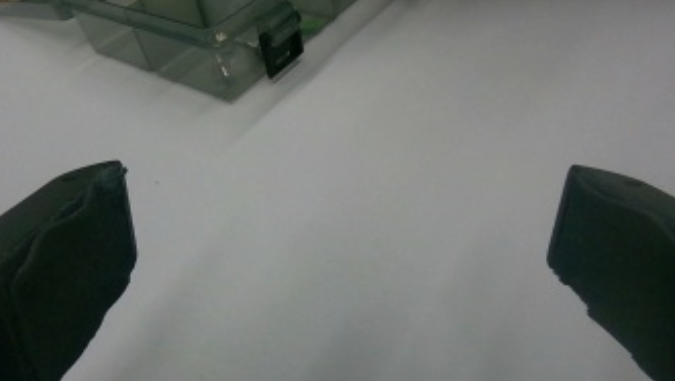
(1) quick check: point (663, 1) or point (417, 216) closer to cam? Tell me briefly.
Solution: Point (417, 216) is closer to the camera.
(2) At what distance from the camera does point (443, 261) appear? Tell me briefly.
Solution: I'd say 15.2 cm.
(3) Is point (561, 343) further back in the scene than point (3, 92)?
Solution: No
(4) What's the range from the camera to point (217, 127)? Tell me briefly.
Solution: 21.4 cm, roughly.
